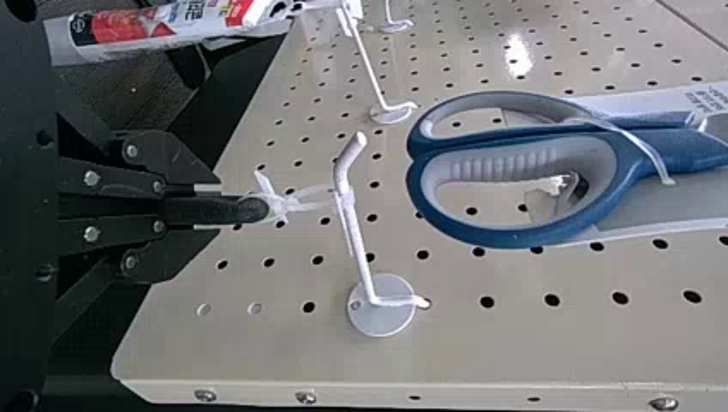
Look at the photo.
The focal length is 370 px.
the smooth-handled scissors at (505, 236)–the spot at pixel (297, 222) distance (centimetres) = 16
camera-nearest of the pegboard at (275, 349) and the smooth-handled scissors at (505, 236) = smooth-handled scissors
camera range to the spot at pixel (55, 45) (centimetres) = 27
